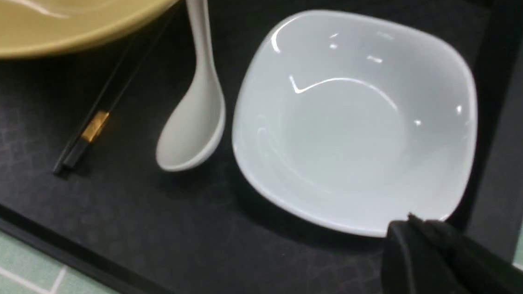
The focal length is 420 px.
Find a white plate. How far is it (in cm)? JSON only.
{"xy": [351, 121], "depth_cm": 26.2}
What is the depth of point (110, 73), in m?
0.275
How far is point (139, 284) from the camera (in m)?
0.229
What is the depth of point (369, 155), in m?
0.254
